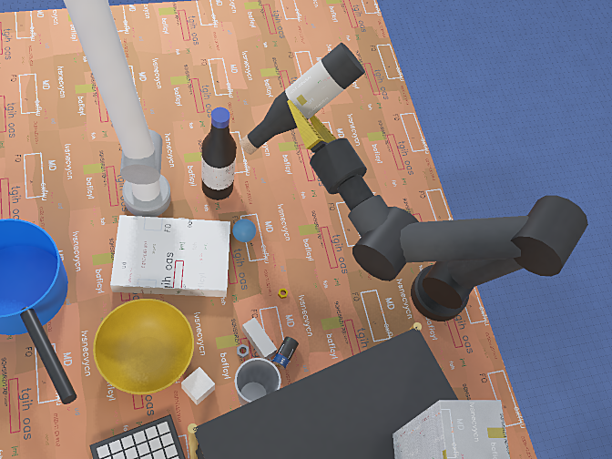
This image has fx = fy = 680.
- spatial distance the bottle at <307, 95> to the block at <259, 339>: 0.413 meters
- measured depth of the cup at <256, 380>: 1.138 meters
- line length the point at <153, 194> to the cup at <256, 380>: 0.376 meters
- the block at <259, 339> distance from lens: 1.157 meters
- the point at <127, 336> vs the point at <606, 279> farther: the point at <606, 279>
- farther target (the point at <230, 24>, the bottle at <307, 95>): the point at <230, 24>
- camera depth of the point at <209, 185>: 1.253 meters
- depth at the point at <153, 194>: 1.223 meters
